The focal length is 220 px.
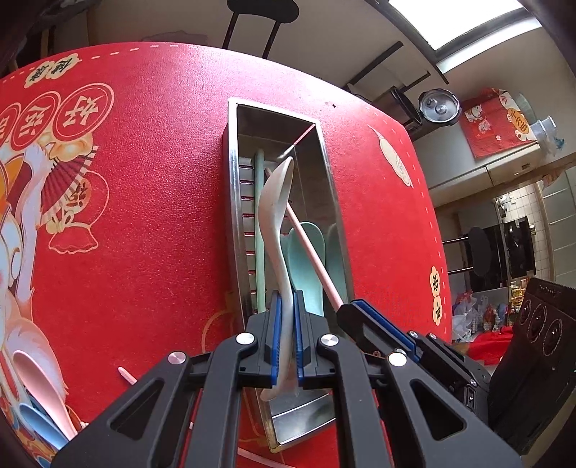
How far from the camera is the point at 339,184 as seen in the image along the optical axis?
25.4 cm

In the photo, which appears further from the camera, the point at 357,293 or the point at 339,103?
the point at 339,103

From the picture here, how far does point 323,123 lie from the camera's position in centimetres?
27.0

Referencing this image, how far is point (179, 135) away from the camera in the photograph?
0.167 metres

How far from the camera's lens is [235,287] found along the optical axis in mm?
141

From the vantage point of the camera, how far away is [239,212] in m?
0.138

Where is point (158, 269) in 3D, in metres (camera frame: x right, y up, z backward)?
(-0.092, -0.021, -0.139)

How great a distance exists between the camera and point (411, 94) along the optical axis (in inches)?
41.93

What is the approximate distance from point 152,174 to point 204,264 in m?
0.085

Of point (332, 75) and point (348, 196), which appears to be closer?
point (348, 196)

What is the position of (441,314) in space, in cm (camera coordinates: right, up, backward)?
(30.5, -14.8, -34.0)

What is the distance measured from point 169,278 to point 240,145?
0.135 metres

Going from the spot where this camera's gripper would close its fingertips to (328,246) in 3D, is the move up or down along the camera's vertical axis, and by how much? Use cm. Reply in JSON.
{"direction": "up", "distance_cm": 2.9}

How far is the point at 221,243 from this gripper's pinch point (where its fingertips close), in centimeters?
7.1

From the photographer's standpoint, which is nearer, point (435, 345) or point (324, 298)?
point (435, 345)

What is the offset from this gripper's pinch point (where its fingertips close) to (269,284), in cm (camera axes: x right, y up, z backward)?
(-1.3, -0.2, -4.9)

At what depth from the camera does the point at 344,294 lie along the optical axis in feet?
0.568

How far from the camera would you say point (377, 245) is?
0.266 meters

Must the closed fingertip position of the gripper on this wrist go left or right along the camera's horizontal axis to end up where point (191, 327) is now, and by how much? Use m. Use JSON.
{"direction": "left", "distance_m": 0.069}

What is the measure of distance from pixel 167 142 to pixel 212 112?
60 millimetres

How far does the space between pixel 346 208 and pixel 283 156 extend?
94mm

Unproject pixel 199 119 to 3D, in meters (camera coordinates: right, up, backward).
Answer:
(-0.084, 0.116, -0.180)

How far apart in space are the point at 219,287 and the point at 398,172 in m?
0.353

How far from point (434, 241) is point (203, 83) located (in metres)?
0.464

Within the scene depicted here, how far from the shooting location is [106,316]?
11.0cm

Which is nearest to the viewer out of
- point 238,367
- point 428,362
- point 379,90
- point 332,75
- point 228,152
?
point 238,367

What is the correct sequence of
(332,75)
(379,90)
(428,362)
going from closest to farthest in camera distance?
(428,362) < (332,75) < (379,90)
